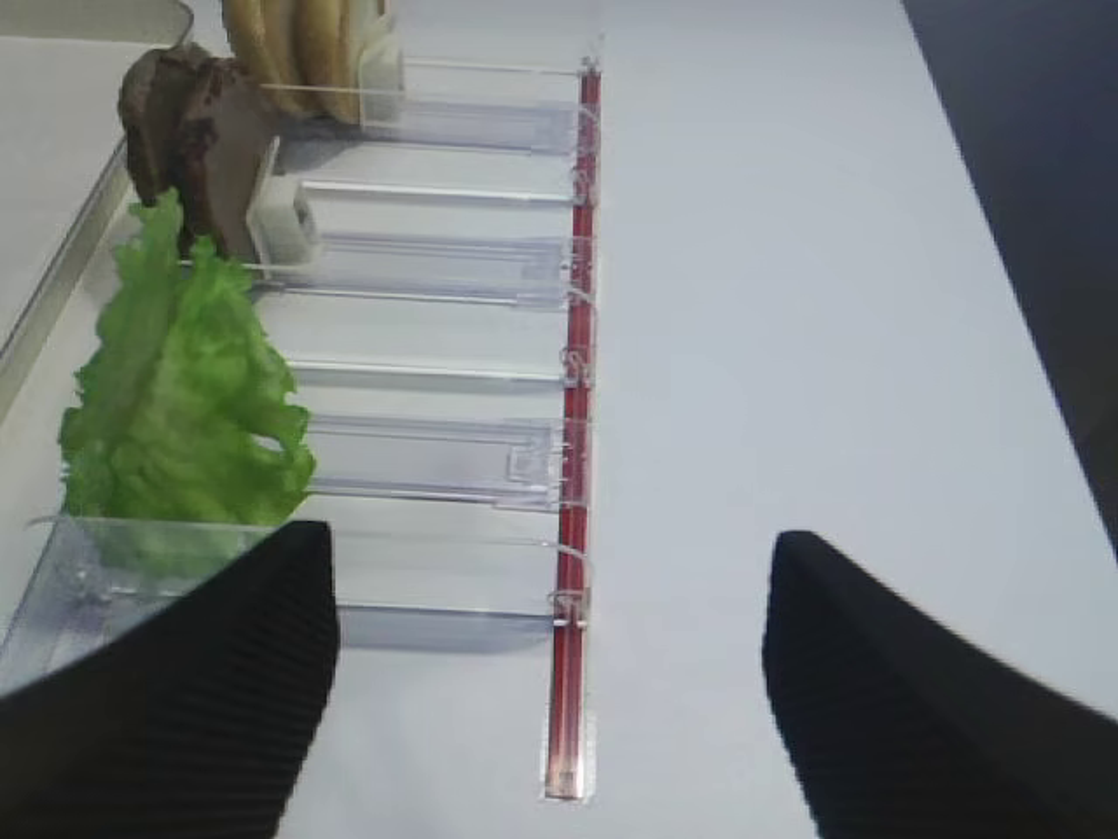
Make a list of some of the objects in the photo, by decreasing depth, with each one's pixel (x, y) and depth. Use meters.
bread bun: [331, 41]; 0.390 m
bread bun: [261, 34]; 0.389 m
green lettuce leaf: [184, 413]; 0.275 m

